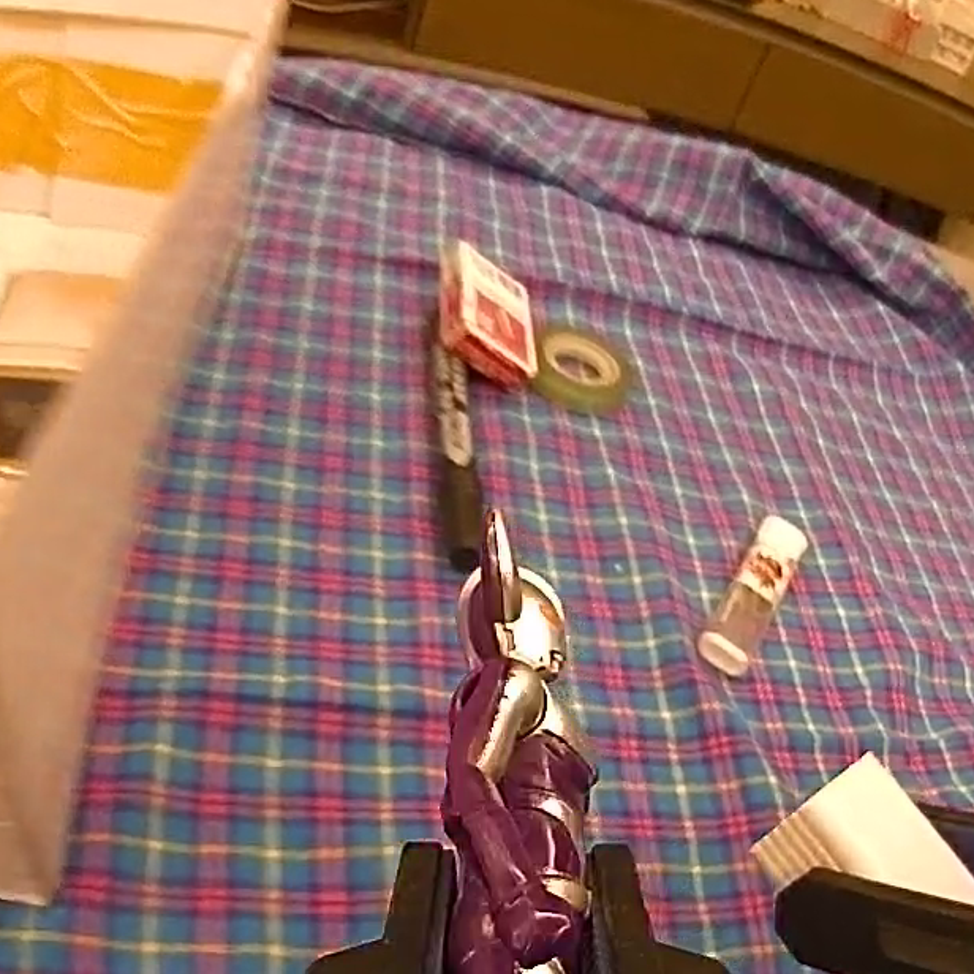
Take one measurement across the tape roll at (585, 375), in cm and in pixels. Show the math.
Physical span ≈ 4.0 cm
Opposite edges: (540, 358), (631, 388)
Apparent span = √((631 - 540)² + (388 - 358)²) = 96 px
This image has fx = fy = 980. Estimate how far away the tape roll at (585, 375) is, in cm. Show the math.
Depth = focal length × physical span / apparent span = 980 × 4.0 / 96 = 40.8 cm
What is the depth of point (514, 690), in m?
0.125
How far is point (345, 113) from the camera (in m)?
0.494
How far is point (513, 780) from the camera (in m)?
0.118
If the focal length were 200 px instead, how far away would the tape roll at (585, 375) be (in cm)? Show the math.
Depth = focal length × physical span / apparent span = 200 × 4.0 / 96 = 8.3 cm
